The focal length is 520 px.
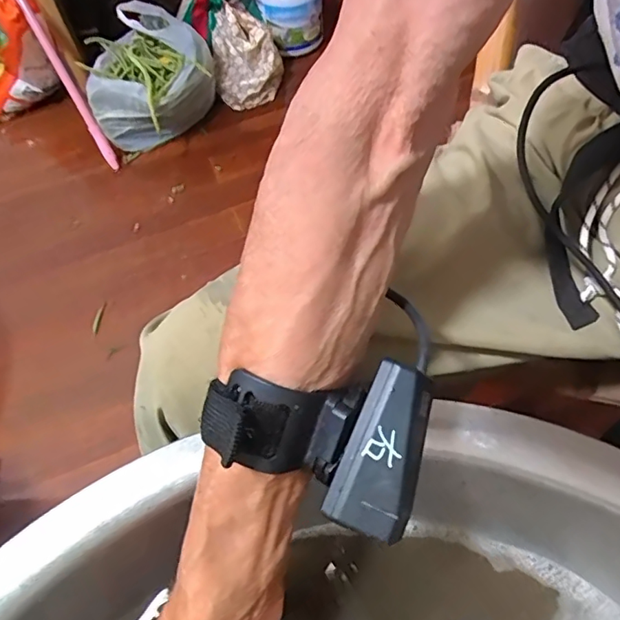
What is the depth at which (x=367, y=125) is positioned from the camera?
19.9 cm

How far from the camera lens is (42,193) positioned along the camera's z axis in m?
0.960

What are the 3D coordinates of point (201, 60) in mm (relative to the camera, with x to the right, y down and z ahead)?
(-204, -469, 964)

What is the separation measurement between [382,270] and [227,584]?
142mm

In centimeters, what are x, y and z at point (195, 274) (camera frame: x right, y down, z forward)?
(-18.0, -5.7, 81.9)

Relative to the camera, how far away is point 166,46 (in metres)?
0.986

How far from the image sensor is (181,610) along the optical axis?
208 millimetres

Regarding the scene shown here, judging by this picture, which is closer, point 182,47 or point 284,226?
point 284,226

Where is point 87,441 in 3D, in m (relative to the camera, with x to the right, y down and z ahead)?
(-0.293, 0.173, 0.690)

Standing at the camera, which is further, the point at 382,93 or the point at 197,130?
the point at 197,130

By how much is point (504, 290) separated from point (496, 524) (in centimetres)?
13.9

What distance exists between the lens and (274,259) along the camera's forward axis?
0.652ft

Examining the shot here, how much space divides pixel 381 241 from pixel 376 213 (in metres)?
0.013

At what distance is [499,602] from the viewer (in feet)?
0.911

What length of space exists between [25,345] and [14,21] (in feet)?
1.971

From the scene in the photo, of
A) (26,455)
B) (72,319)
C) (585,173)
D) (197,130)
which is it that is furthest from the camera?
(197,130)

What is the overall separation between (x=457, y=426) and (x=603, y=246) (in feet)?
0.586

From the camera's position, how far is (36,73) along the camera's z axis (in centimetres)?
97.8

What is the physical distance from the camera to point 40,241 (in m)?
0.919

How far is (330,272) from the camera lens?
0.203m

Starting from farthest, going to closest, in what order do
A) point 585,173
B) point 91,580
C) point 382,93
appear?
point 585,173 → point 91,580 → point 382,93

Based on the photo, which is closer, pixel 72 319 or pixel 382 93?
pixel 382 93

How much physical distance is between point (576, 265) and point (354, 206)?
23.1cm
